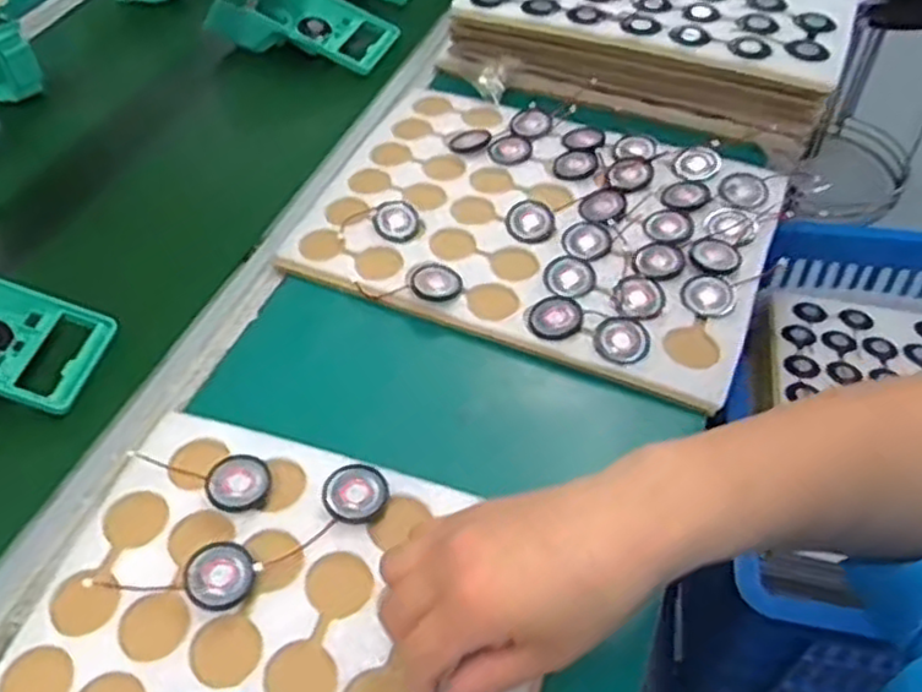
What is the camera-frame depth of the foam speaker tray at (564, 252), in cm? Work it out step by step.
Edge pixels: (343, 168), (754, 308)
Physical size across the line of sight ≈ 32.8 cm
Size in pixels = sqrt((754 - 343)^2 + (308 - 168)^2) = 434 px
Focal length ≈ 800 px
Distance = focal length * physical size / size in pixels = 800 * 32.8 / 434 = 60.5 cm
